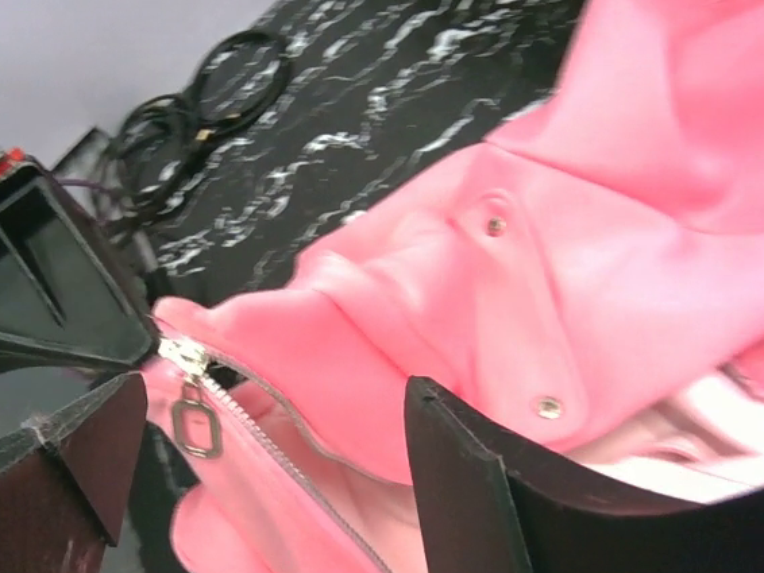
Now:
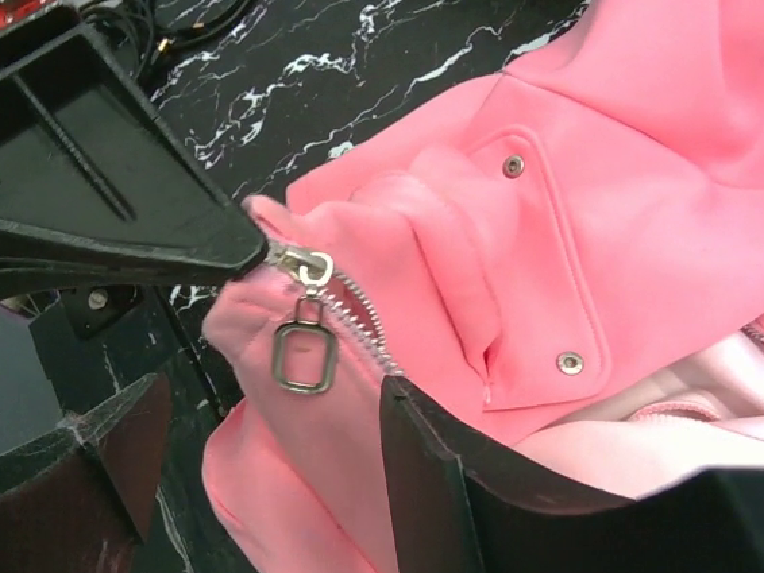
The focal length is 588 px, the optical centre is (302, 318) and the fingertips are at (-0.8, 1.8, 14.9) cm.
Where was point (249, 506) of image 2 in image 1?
[204, 555]
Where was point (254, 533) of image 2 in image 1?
out of view
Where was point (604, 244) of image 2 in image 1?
[580, 294]
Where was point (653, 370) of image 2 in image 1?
[634, 412]
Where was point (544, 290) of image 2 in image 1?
[522, 339]
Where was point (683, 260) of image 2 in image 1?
[655, 306]
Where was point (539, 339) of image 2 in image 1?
[517, 385]
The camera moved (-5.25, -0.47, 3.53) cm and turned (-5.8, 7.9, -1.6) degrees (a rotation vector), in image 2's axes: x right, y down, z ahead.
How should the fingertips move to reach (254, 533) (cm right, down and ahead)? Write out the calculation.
In image 1: out of view, so can't triangulate
Depth by eye ≈ 20.2 cm
Right of the camera = (x − centre x) × depth ÷ focal length = (254 − 302) × 20.2 ÷ 588 = -1.6 cm
Down from the camera = (y − centre y) × depth ÷ focal length = (533 − 318) × 20.2 ÷ 588 = 7.4 cm
Offset = (right, down, depth) − fingertips = (-1.6, 7.4, 20.2) − (-0.8, 1.8, 14.9) = (-0.8, 5.6, 5.3) cm
Between the fingers? no
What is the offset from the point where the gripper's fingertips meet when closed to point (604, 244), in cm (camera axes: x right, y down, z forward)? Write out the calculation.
In image 1: (580, 294)
Lens distortion: small
Without the rotation = (580, 294) rotated by (5.8, -7.9, 1.6) degrees = (489, 243)
Disparity in x = 489 − 604 = -115 px
Pixels from centre = 489 − 302 = 187 px
Depth = (focal length × move right − pixels from centre × move ahead) ÷ disparity = (588 × (-5.25) − 187 × 3.53) ÷ (-115) = (-3087 − 660.11) ÷ (-115) = -3747.11 ÷ (-115) = 32.6 cm
Right of the camera ≈ 16.9 cm
Down from the camera ≈ -4.2 cm
Offset = (right, down, depth) − fingertips = (16.9, -4.2, 32.6) − (-0.8, 1.8, 14.9) = (17.7, -6.0, 17.7) cm
Between the fingers? no
